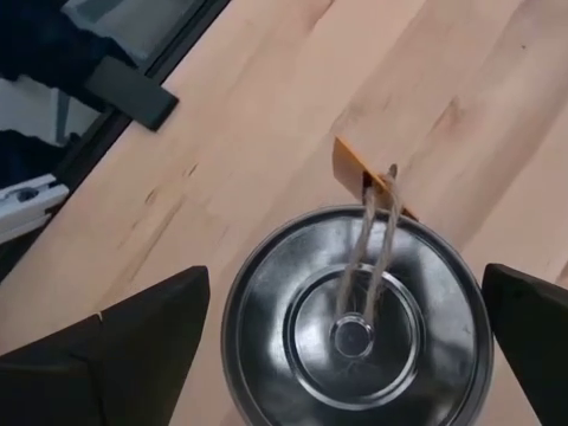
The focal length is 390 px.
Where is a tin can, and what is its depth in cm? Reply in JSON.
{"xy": [323, 368], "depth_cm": 9.7}
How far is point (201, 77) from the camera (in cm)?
23.3
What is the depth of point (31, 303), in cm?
21.6
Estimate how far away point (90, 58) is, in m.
0.236
